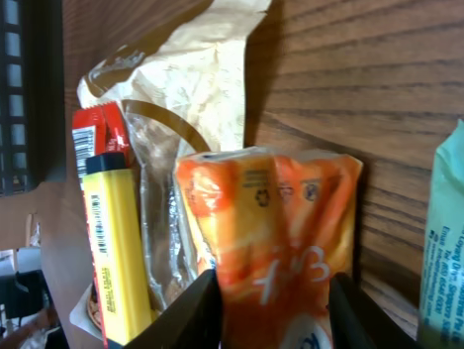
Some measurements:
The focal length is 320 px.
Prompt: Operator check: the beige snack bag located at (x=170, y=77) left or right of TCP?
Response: From the hand's current position, the beige snack bag located at (x=170, y=77) is to the left.

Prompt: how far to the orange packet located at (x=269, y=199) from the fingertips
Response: The orange packet located at (x=269, y=199) sits 1.1 in from the gripper's fingertips.

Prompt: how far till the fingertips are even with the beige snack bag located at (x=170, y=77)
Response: The fingertips would draw even with the beige snack bag located at (x=170, y=77) after a forward move of 2.3 in.

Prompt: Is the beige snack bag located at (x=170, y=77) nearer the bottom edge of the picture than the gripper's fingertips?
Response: No.

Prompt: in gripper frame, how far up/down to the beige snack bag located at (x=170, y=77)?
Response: The up/down offset of the beige snack bag located at (x=170, y=77) from the tool axis, in the gripper frame, is 2.0 in up.

